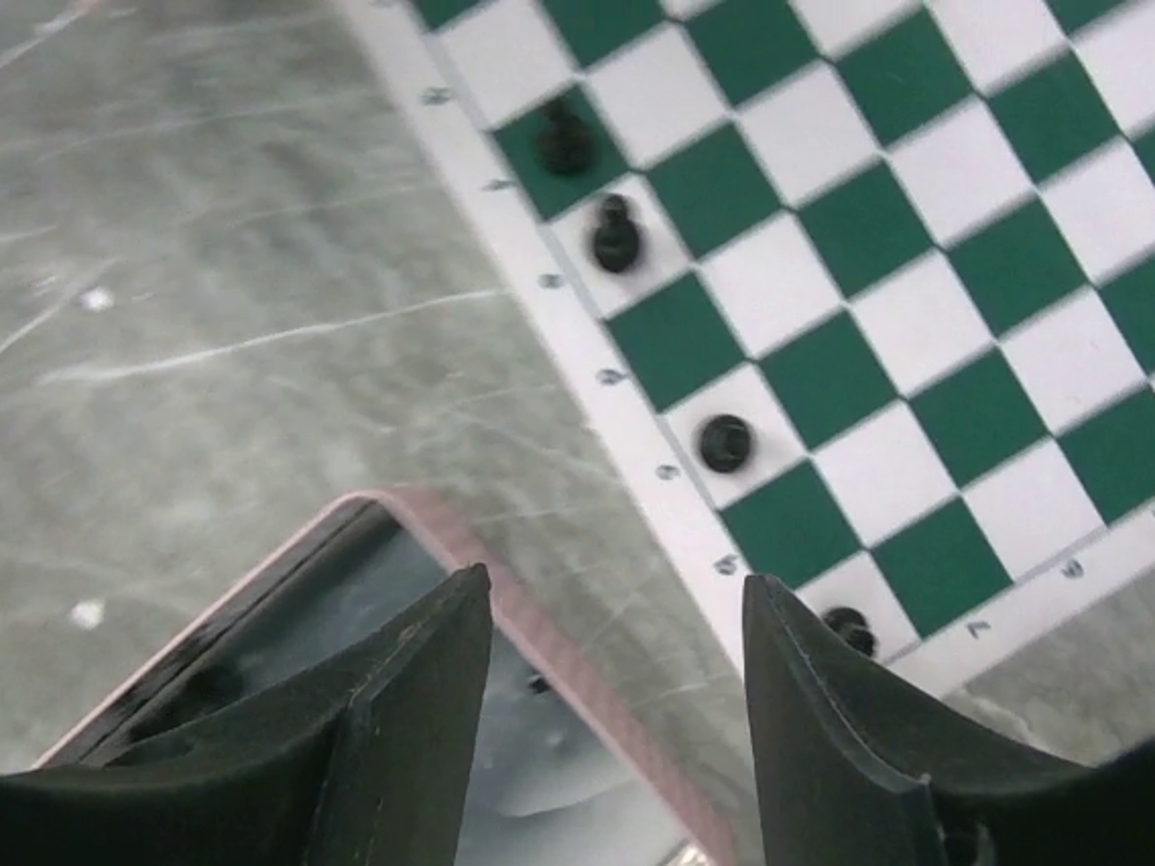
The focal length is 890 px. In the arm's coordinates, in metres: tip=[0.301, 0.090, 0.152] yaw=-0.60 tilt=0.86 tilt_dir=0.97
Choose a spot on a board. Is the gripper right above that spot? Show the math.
Board: at (1064, 269)
Going straight down, the gripper lands at: (631, 534)
Gap right in the image: about 0.148 m
Gap up in the image: about 0.089 m
Image right, in the arm's axes = (cos(yaw), sin(yaw)) = (cos(-0.60), sin(-0.60)) = (0.825, -0.565)
Image up, in the arm's axes = (-sin(yaw), cos(yaw)) = (0.565, 0.825)
Move = gap right * image right + gap up * image up = 0.148 * (0.825, -0.565) + 0.089 * (0.565, 0.825) = (0.172, -0.010) m
Goal = tip + move = (0.301, 0.090) + (0.172, -0.010) = (0.473, 0.080) m
Distance to move = sqrt(0.172^2 + (-0.010)^2) = 0.172 m
Lined up (within 0.02 m)? 0.172 >= 0.02, so no
